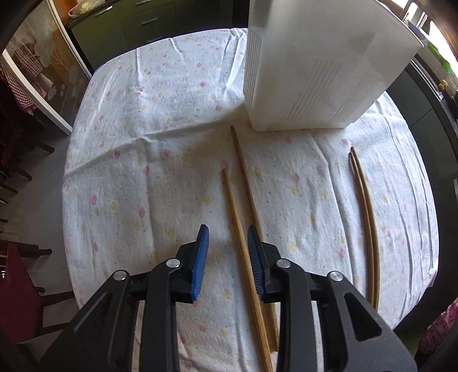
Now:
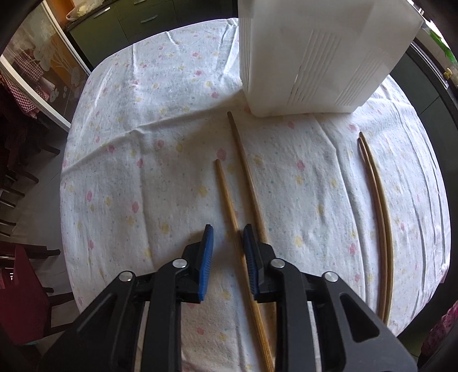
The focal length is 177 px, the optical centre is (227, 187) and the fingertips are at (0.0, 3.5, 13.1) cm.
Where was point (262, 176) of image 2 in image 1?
[260, 187]
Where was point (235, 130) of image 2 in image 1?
[237, 143]
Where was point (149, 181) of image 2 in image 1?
[155, 188]
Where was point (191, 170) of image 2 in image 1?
[196, 180]
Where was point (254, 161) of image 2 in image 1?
[253, 173]
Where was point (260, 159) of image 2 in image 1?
[259, 171]
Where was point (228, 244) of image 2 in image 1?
[230, 248]
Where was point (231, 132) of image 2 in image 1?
[233, 144]
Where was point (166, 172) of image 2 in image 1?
[172, 180]
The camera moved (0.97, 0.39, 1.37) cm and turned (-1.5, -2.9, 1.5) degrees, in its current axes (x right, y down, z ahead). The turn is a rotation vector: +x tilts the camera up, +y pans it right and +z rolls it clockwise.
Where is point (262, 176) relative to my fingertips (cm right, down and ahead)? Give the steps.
Same point in image 1: (260, 187)
Lens distortion: small
Corrected for the turn = (260, 187) rotated by (1.5, 2.9, -1.5) degrees = (269, 181)
Disparity in x = 269 - 262 = 7 px, too small to triangulate
Estimated depth ≈ 14.0 cm
Right of the camera = (x - centre x) * depth / focal length = (262 - 227) * 14.0 / 177 = 2.8 cm
Down from the camera = (y - centre y) * depth / focal length = (176 - 187) * 14.0 / 177 = -0.9 cm
Offset = (right, down, depth) - fingertips = (2.8, -0.9, 14.0) - (0.0, 3.5, 13.1) = (2.8, -4.4, 0.9) cm
Between the fingers? no
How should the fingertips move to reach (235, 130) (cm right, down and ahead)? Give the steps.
Same point in image 1: (237, 143)
Lens distortion: small
Corrected for the turn = (237, 143) rotated by (1.5, 2.9, -1.5) degrees = (245, 137)
Disparity in x = 245 - 235 = 10 px
Pixels from centre = 245 - 227 = 18 px
Depth = (focal length * move right - pixels from centre * move ahead) / disparity = (177 * 0.97 - 18 * 1.37) / 10 = (171.69 - 24.66) / 10 = 147.03 / 10 = 14.7 cm
Right of the camera ≈ 0.7 cm
Down from the camera ≈ -4.9 cm
Offset = (right, down, depth) - fingertips = (0.7, -4.9, 14.7) - (0.0, 3.5, 13.1) = (0.7, -8.4, 1.6) cm
Between the fingers? no
